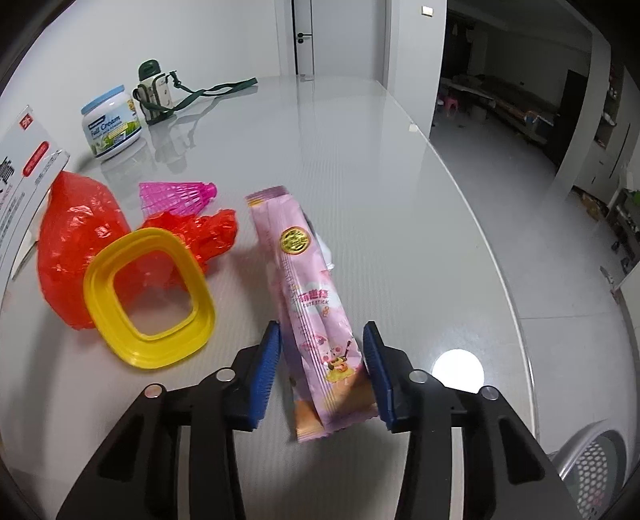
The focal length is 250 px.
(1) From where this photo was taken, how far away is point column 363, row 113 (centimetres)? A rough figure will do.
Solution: approx. 36 cm
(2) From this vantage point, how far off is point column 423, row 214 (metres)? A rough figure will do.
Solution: approx. 0.19 m
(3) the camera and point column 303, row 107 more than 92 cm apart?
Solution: no
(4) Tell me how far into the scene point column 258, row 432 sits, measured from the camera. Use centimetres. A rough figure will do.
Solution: approx. 10 cm
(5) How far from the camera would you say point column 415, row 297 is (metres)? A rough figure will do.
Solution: approx. 0.15 m
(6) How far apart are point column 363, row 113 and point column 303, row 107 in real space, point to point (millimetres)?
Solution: approx. 114 mm
